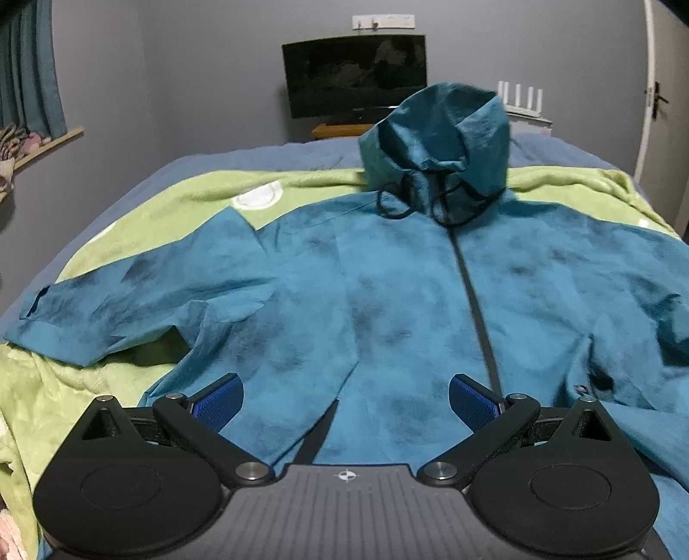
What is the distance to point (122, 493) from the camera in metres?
0.043

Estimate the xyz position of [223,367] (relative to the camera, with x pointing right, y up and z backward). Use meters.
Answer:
(-0.124, -0.067, -0.306)

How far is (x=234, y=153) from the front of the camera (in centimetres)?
96.3

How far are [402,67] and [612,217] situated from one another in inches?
57.98

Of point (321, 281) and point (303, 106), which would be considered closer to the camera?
point (321, 281)

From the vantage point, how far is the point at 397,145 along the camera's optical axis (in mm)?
528

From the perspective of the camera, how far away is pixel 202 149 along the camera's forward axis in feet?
6.294

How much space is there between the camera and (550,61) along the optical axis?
1174 mm

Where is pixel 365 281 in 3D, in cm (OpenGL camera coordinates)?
(2.5, 2.4, -39.4)

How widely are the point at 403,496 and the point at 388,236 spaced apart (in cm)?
44.5

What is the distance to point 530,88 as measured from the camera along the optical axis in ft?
4.394

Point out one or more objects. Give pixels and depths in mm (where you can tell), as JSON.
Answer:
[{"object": "green blanket", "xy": [56, 396]}, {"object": "white router", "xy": [522, 111], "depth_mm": 1439}, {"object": "door", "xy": [659, 99]}, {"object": "large teal hooded jacket", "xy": [388, 293], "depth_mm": 375}, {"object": "dark TV", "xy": [355, 73], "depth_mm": 1449}, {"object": "dark zipper", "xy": [474, 302], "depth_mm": 353}]

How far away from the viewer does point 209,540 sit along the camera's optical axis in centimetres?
3.9

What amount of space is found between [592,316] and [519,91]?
182.3 centimetres

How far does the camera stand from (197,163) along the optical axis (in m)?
0.941

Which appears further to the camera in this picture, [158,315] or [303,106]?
[303,106]

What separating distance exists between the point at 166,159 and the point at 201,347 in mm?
2337

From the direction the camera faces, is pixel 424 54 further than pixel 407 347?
Yes
